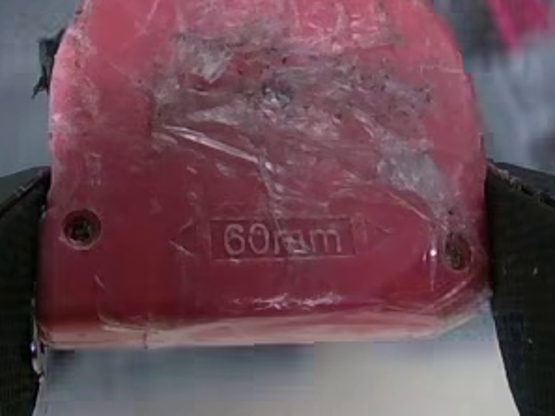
### Checking: how far is point (135, 239) from my camera right now? Tell me briefly.
In this image, the depth of point (135, 239) is roughly 9.0 cm.

### Estimate the camera's range to the red tape measure at (258, 144). Tell me briefly.
Measured from the camera, the red tape measure at (258, 144) is 9.4 cm away.

### I want to know how far point (477, 166) is from the camera. Tell me briefly.
Point (477, 166) appears at a camera distance of 9.9 cm.

### Estimate how far from the lens point (236, 55) is. Tell me briefly.
The range from the camera to point (236, 55) is 9.7 cm.

### Estimate the real-world distance between point (96, 185) and the red tape measure at (258, 144). Tell me briefly.
Between point (96, 185) and the red tape measure at (258, 144), the distance is 2.1 cm.

### How far off is point (96, 185) from whoever took this picture? Tell me briefly.
The camera sees point (96, 185) at a depth of 9.0 cm.

### What's the as-the-crow-flies distance from point (477, 166) to point (135, 239)? Tell me briefly.
As the crow flies, point (477, 166) to point (135, 239) is 4.5 cm.

### So how far away from us is point (122, 250) in this picture? Tell me briefly.
In this image, the depth of point (122, 250) is roughly 9.0 cm.

